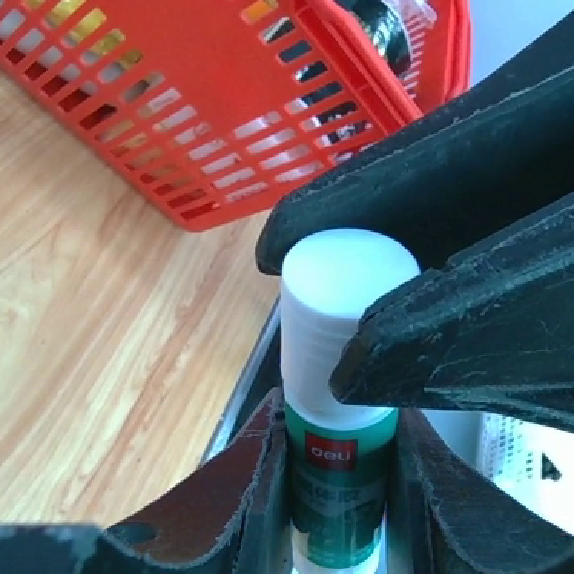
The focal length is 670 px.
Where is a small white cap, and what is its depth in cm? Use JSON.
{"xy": [346, 266], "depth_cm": 9.5}
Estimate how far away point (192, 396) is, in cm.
51.4
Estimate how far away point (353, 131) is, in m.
0.471
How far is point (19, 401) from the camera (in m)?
0.402
